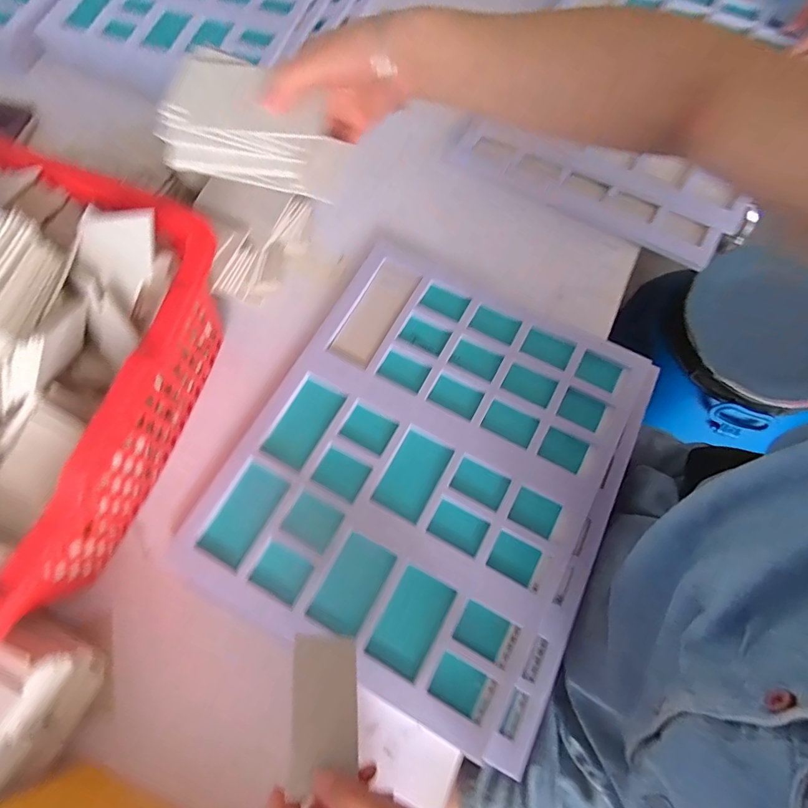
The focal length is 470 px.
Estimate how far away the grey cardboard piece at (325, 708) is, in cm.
34.5
